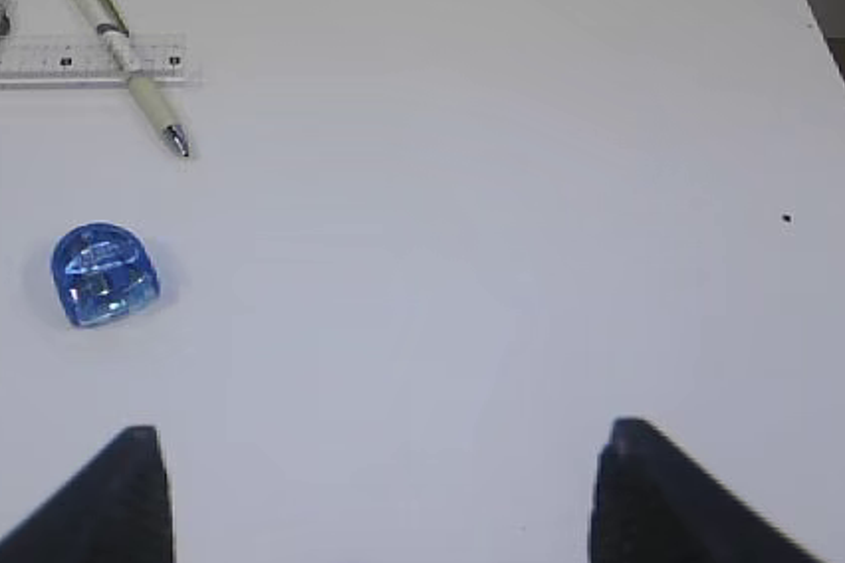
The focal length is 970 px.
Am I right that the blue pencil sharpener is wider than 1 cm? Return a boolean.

True

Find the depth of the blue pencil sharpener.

37.8 cm.

